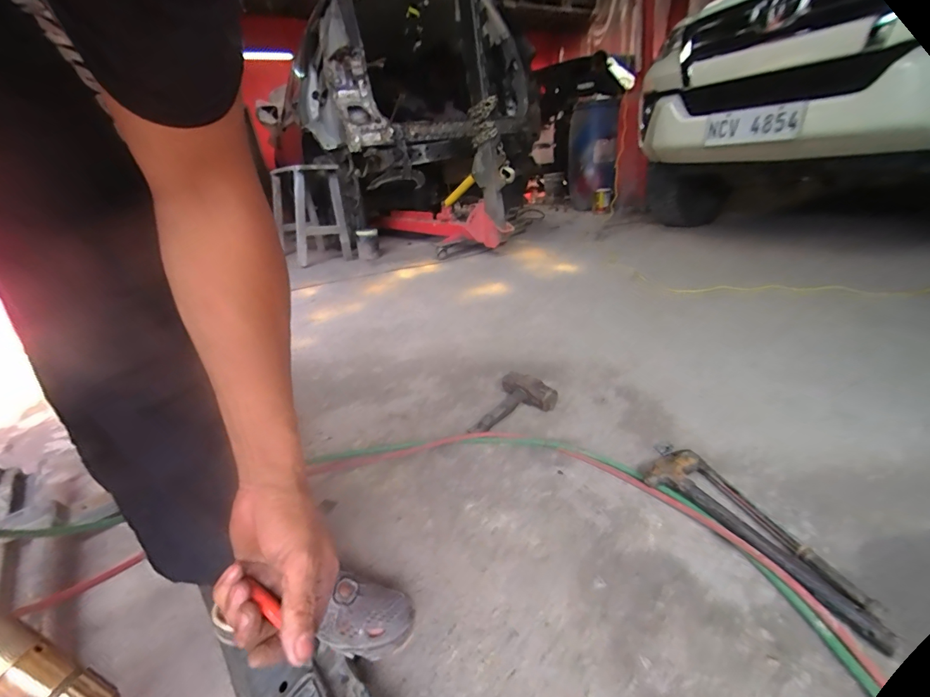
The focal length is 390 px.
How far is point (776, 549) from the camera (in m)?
0.631
